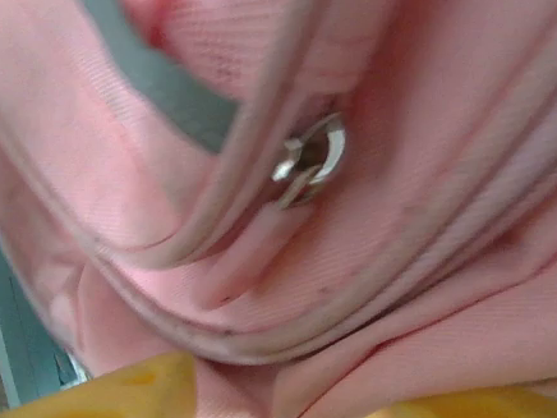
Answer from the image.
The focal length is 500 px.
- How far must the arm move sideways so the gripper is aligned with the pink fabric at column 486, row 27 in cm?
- Right by 2.5 centimeters.
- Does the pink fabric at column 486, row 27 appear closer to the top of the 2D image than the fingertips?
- Yes.
